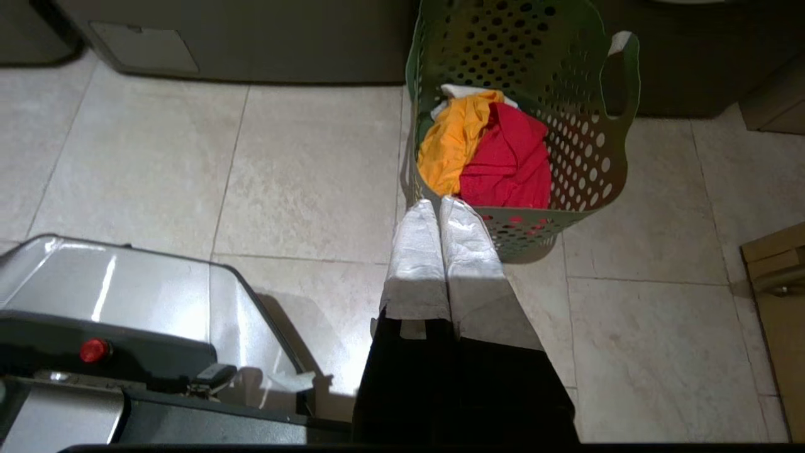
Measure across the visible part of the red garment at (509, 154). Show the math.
Actual size ≈ 12.5 cm
Opposite edges: (475, 153), (548, 157)
Size in pixels = √((548 − 475)² + (157 − 153)²) = 73 px
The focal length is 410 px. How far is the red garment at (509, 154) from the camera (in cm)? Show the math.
Distance from the camera = focal length × actual size ÷ size in pixels = 410 × 12.5 ÷ 73 = 70.2 cm
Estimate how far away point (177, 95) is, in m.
0.86
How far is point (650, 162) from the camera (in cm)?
89.4
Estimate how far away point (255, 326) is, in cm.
46.8
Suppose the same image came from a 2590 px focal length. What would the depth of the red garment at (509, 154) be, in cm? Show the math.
Distance from the camera = focal length × actual size ÷ size in pixels = 2590 × 12.5 ÷ 73 = 443.5 cm
